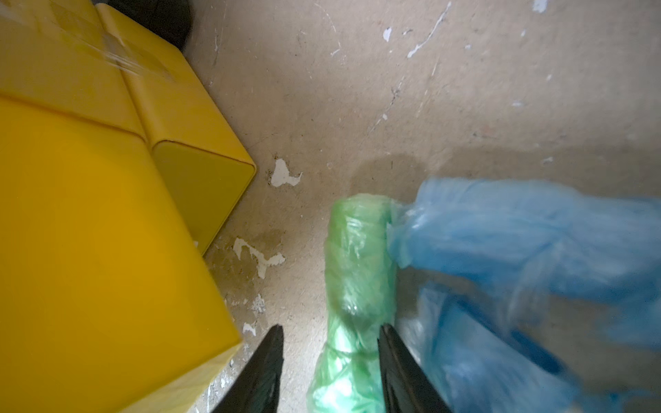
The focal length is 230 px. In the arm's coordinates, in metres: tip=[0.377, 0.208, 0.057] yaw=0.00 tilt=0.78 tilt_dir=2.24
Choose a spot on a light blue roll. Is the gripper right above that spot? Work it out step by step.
Light blue roll: at (518, 232)
Going straight down, the gripper lands at: (346, 326)
Error right in the image ≈ 0.064 m
Error up in the image ≈ 0.040 m
Image right, in the arm's axes = (cos(yaw), sin(yaw)) = (cos(0.00), sin(0.00)) = (1.000, 0.000)
Image up, in the arm's axes = (-sin(yaw), cos(yaw)) = (0.000, 1.000)
Move = error right × image right + error up × image up = 0.064 × (1.000, 0.000) + 0.040 × (0.000, 1.000) = (0.064, 0.040) m
New position = tip + move = (0.377, 0.208) + (0.064, 0.040) = (0.441, 0.248) m
Distance to move = √(0.064² + 0.040²) = 0.075 m
Lined up (within 0.02 m)? 0.075 ≥ 0.02, so no
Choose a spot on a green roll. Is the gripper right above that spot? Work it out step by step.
Green roll: at (360, 257)
Going straight down, the gripper lands at: (346, 326)
Error right in the image ≈ 0.008 m
Error up in the image ≈ 0.030 m
Image right, in the arm's axes = (cos(yaw), sin(yaw)) = (cos(0.00), sin(0.00)) = (1.000, 0.000)
Image up, in the arm's axes = (-sin(yaw), cos(yaw)) = (0.000, 1.000)
Move = error right × image right + error up × image up = 0.008 × (1.000, 0.000) + 0.030 × (0.000, 1.000) = (0.008, 0.030) m
New position = tip + move = (0.377, 0.208) + (0.008, 0.030) = (0.385, 0.238) m
Distance to move = √(0.008² + 0.030²) = 0.031 m
Lined up (within 0.02 m)? 0.031 ≥ 0.02, so no
